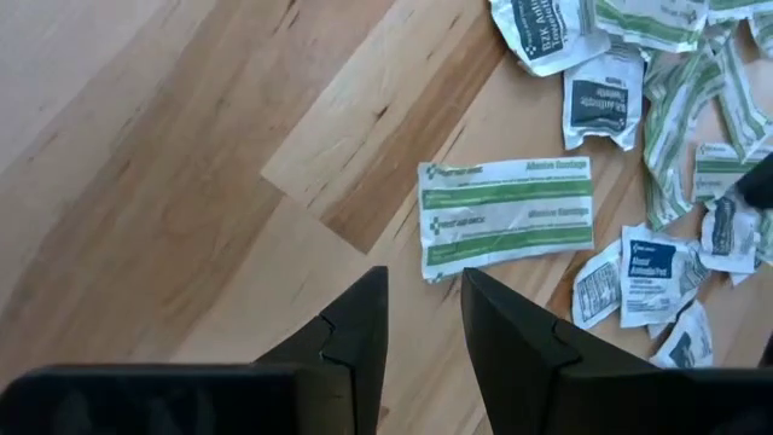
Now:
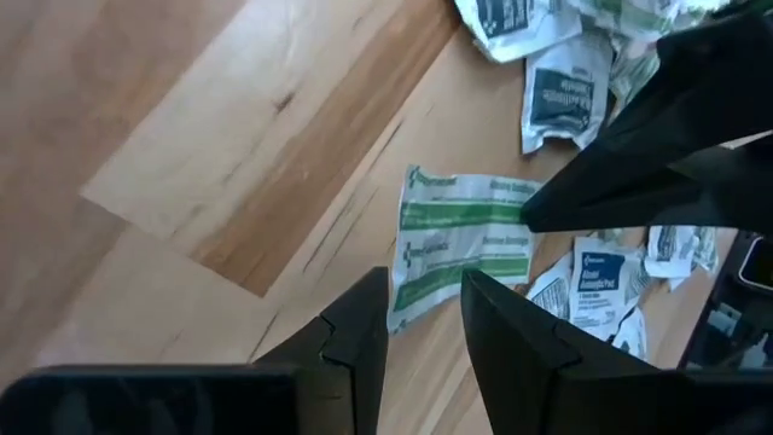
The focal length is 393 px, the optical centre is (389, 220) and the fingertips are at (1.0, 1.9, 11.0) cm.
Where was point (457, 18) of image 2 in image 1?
[504, 46]
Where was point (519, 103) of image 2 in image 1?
[560, 109]
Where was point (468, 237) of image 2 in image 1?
[508, 211]
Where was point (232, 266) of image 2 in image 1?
[347, 229]
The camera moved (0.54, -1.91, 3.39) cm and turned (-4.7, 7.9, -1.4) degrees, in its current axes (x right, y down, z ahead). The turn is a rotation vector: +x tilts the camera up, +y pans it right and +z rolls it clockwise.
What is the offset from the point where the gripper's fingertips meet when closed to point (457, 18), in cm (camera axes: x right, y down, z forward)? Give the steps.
In image 1: (504, 46)
Lens distortion: small
With the camera's turn undone = (504, 46) rotated by (4.7, -7.9, 1.4) degrees = (455, 14)
Parallax in y = 14 - 18 = -4 px, too small to triangulate
Estimated depth ≈ 11.5 cm
Right of the camera = (x - centre x) * depth / focal length = (457 - 389) * 11.5 / 393 = 2.0 cm
Down from the camera = (y - centre y) * depth / focal length = (18 - 220) * 11.5 / 393 = -5.9 cm
From the fingertips = (right, down, depth) - fingertips = (2.0, -5.9, 11.5) - (1.0, 1.9, 11.0) = (1.0, -7.8, 0.5) cm
Between the fingers? no
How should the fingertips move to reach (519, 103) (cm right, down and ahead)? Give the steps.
In image 1: (560, 109)
Lens distortion: small
With the camera's turn undone = (560, 109) rotated by (4.7, -7.9, 1.4) degrees = (505, 83)
Parallax in y = 83 - 103 = -20 px
Pixels from centre = 83 - 220 = -137 px
Depth = (focal length * move down - pixels from centre * move ahead) / parallax = (393 * (-1.91) - (-137) * 3.39) / (-20) = (-750.63 - (-464.43)) / (-20) = -286.2 / (-20) = 14.3 cm
Right of the camera = (x - centre x) * depth / focal length = (519 - 389) * 14.3 / 393 = 4.7 cm
Down from the camera = (y - centre y) * depth / focal length = (103 - 220) * 14.3 / 393 = -4.3 cm
From the fingertips = (right, down, depth) - fingertips = (4.7, -4.3, 14.3) - (1.0, 1.9, 11.0) = (3.7, -6.2, 3.3) cm
Between the fingers? no
